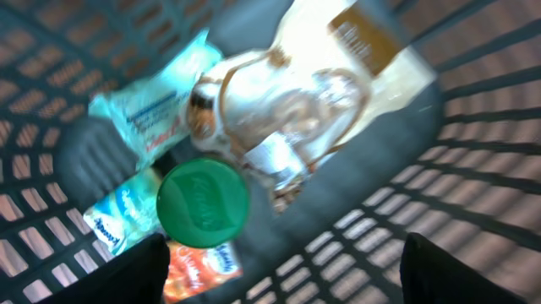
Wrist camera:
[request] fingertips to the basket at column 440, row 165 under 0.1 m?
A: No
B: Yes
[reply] A
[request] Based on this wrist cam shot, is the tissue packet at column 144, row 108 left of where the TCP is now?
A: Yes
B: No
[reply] A
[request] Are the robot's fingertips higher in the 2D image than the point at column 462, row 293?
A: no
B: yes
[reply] B
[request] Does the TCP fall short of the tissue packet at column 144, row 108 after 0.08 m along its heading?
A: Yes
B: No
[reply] A
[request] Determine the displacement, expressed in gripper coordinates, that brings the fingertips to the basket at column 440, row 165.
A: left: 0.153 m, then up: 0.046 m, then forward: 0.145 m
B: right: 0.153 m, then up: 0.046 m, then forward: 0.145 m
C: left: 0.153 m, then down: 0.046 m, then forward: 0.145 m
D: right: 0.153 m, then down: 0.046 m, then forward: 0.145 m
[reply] D
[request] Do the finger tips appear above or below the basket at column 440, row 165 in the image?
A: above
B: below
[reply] B
